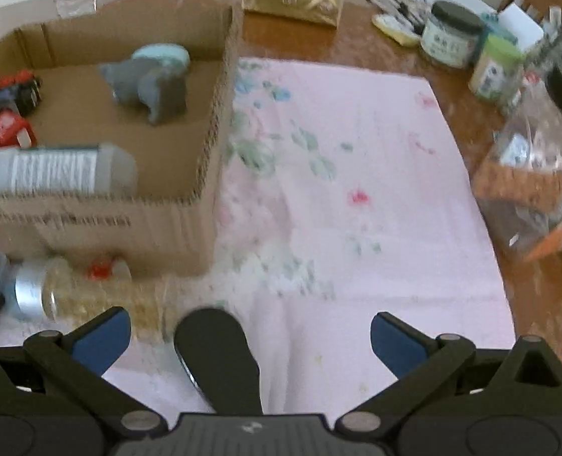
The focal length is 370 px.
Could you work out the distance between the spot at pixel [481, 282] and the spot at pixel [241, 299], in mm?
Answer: About 177 mm apart.
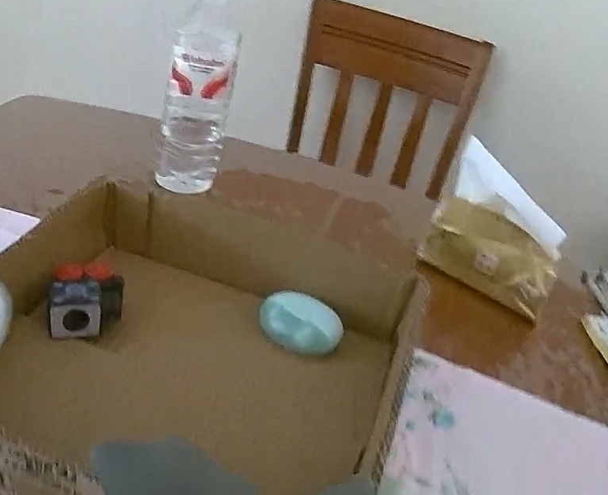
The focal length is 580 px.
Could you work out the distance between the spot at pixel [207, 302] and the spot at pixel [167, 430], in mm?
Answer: About 128 mm apart.
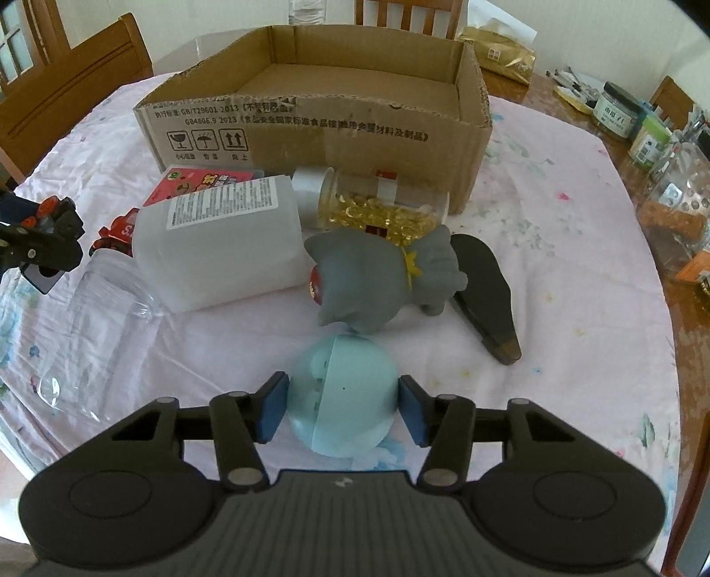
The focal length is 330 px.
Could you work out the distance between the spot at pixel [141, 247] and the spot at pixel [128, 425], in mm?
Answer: About 94 mm apart.
